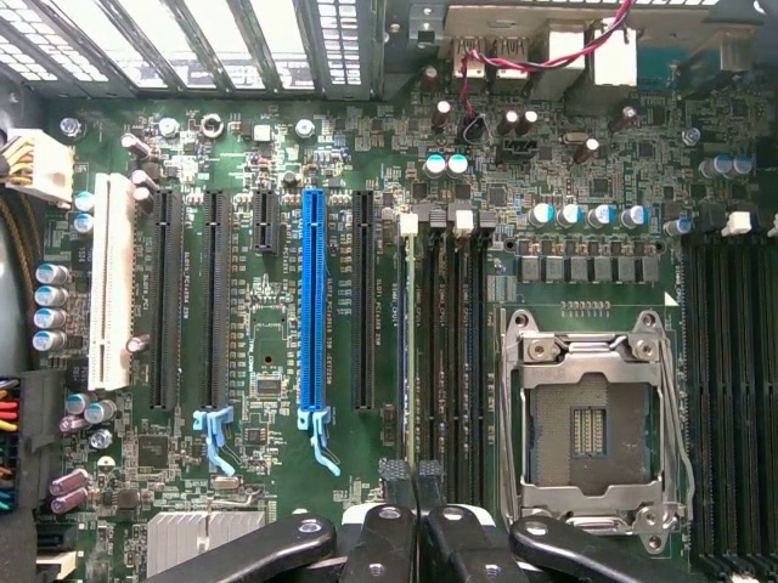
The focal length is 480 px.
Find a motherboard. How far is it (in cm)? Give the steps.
Pixel: (347, 288)
Opposite edges: (39, 339), (698, 323)
Size in pixels = √((698 − 39)² + (339 − 323)²) = 659 px
Actual size ≈ 27.7 cm
Distance = focal length × actual size ÷ size in pixels = 480 × 27.7 ÷ 659 = 20.2 cm
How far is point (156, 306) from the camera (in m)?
0.196
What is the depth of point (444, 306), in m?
0.204
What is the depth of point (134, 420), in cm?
19.9
